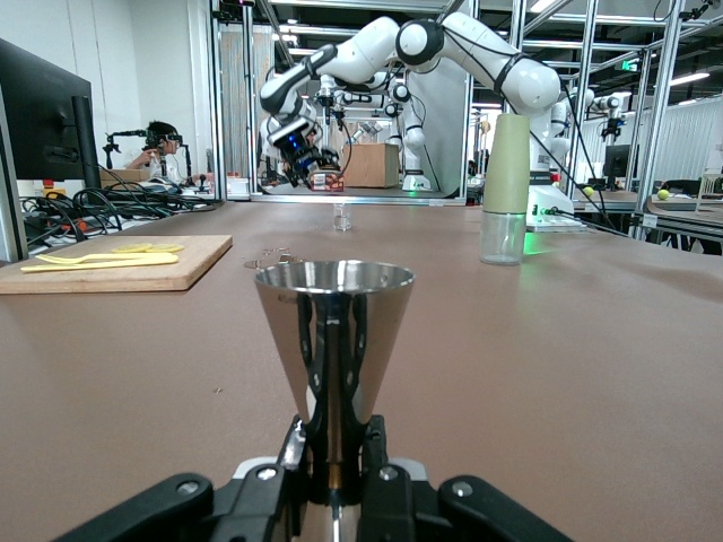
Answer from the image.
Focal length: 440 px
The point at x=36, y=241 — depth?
~0.754 m
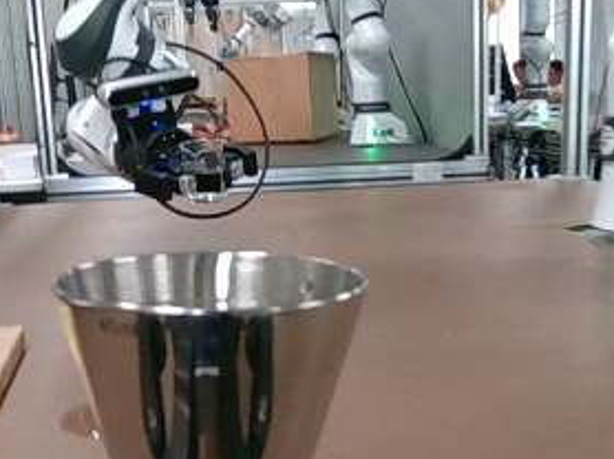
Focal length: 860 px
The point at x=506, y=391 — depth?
~0.550 m
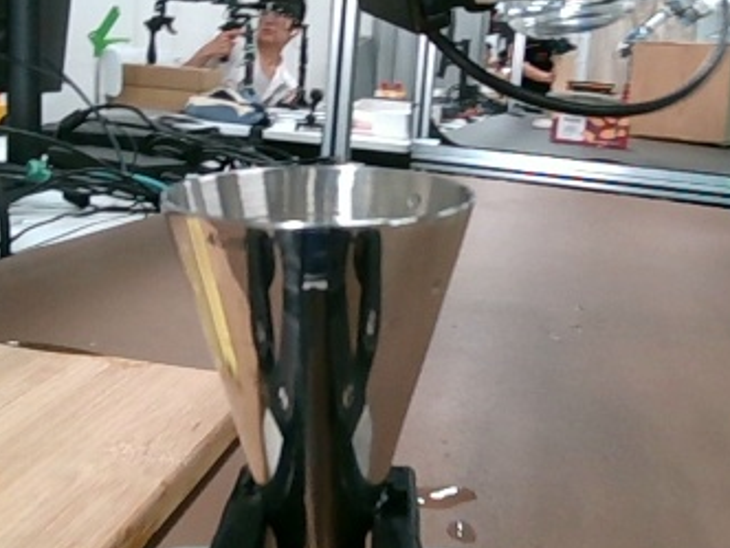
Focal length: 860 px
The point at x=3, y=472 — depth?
~0.312 m
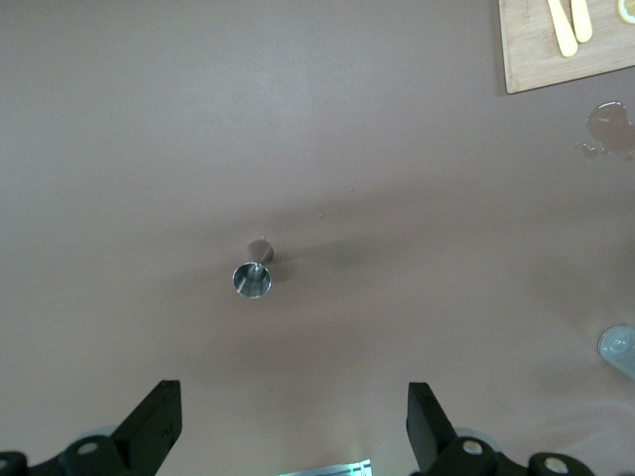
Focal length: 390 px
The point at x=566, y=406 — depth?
~0.710 m
